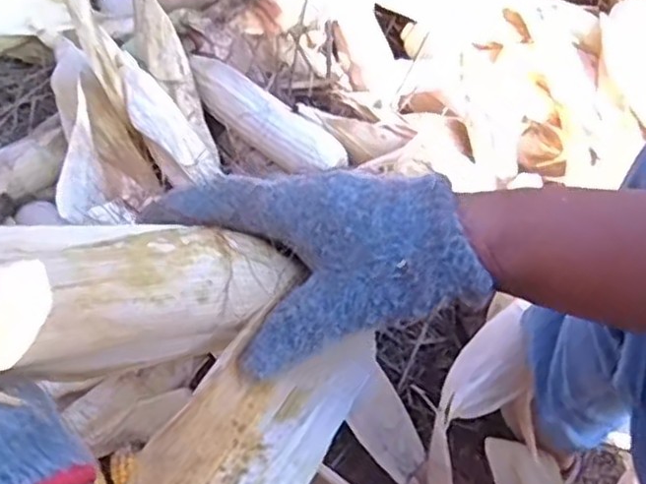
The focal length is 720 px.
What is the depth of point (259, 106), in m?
0.780
